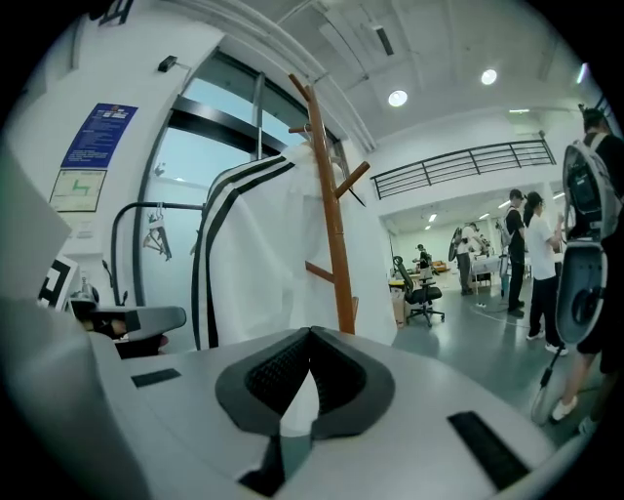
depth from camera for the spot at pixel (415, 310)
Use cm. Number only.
225
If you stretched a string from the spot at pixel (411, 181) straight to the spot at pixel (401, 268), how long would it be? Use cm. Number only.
307
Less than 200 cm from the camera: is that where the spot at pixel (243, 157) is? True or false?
true
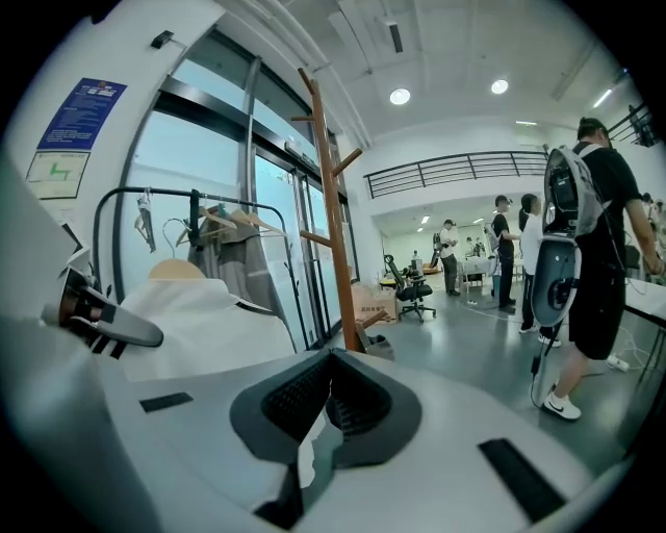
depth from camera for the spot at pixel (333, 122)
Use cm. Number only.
303
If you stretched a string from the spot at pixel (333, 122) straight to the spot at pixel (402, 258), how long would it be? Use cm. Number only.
480
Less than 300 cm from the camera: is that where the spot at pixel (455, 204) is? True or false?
false
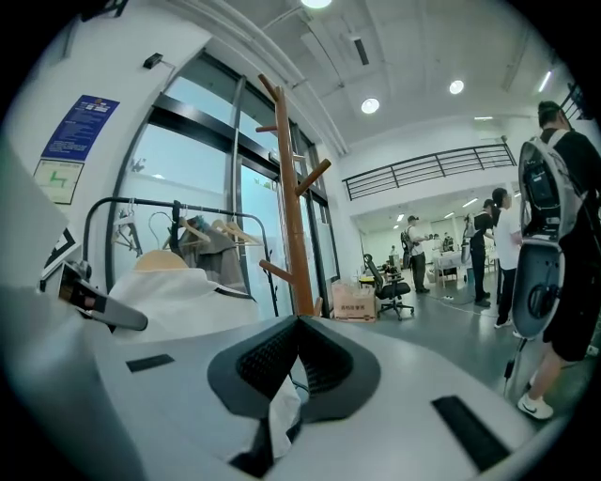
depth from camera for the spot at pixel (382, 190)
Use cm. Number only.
395
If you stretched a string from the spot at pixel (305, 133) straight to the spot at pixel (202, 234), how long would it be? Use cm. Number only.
415
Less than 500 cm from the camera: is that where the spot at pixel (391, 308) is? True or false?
true
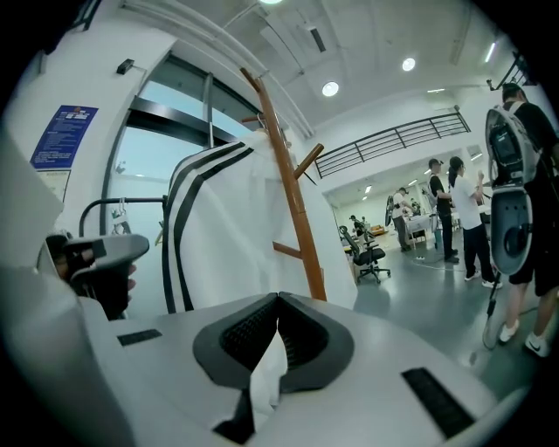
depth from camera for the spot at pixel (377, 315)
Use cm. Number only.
123
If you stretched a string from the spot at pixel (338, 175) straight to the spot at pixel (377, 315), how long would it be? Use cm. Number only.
411
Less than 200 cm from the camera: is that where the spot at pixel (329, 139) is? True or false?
false
